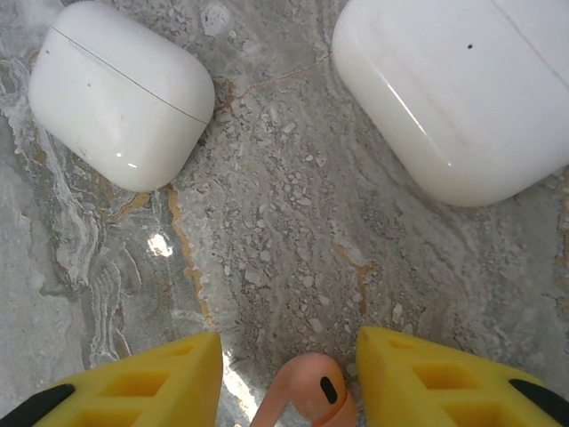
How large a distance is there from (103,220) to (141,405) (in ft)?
0.264

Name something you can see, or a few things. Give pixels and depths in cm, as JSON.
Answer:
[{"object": "desk", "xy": [284, 205], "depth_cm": 10.2}]

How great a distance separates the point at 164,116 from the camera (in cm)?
9.3

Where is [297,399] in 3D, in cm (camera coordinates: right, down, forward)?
(0.3, 4.8, 8.8)

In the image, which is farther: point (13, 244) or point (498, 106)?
point (13, 244)

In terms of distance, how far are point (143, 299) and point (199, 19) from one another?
0.309 feet

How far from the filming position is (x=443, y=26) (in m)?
0.071

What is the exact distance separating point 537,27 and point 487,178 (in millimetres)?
30

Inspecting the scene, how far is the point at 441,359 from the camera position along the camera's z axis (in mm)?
71

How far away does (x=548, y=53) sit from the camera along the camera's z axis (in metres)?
0.065

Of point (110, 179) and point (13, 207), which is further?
point (13, 207)

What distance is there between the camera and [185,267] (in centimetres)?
11.1

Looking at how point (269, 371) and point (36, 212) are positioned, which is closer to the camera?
point (269, 371)

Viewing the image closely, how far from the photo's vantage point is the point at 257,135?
105 millimetres

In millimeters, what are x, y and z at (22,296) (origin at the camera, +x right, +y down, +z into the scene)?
(-101, 32, 133)

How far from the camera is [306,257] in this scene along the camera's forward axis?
100 mm

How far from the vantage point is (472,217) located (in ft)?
0.286

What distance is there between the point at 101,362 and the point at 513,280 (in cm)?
13.1
